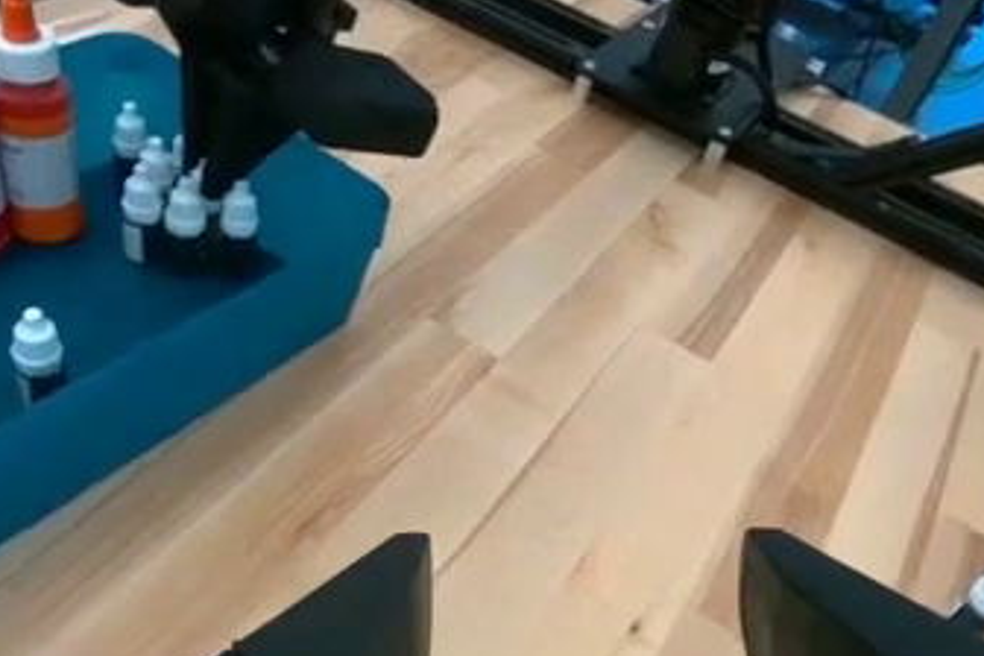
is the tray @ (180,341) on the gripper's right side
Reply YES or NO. NO
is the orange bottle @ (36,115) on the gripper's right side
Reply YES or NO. NO
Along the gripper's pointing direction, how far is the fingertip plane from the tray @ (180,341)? Ignoring sideways offset, the tray @ (180,341) is ahead of the fingertips along the approach axis by 24.9 centimetres.
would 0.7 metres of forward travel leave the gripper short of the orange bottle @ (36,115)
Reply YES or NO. NO
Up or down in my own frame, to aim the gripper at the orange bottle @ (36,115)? In the gripper's own frame, the vertical direction toward the orange bottle @ (36,115) is up.
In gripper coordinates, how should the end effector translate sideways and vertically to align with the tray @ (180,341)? In gripper coordinates, pointing the fingers straight at the tray @ (180,341) calls for a shift of 13.5 centimetres left and 4.1 centimetres down.
